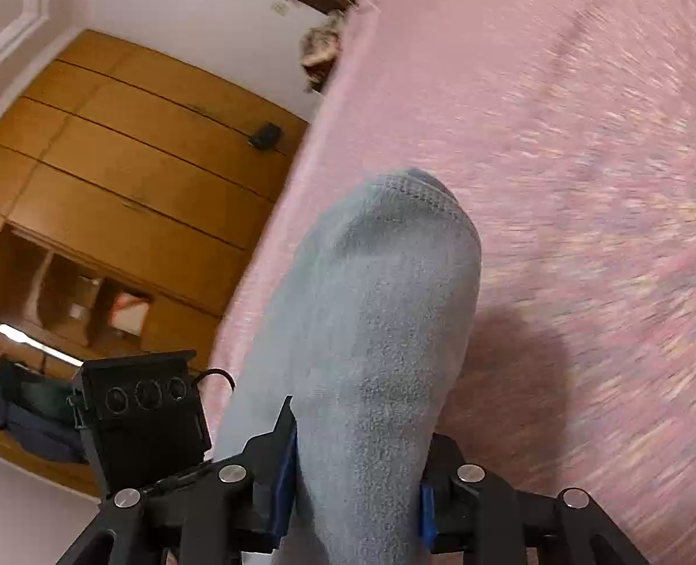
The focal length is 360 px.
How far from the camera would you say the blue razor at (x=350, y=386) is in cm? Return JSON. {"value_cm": null}
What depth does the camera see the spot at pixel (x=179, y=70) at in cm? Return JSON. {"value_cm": 193.7}
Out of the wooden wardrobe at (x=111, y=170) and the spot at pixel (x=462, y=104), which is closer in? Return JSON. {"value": "spot at pixel (x=462, y=104)"}
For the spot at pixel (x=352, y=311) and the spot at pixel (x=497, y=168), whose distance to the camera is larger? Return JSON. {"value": "spot at pixel (x=497, y=168)"}
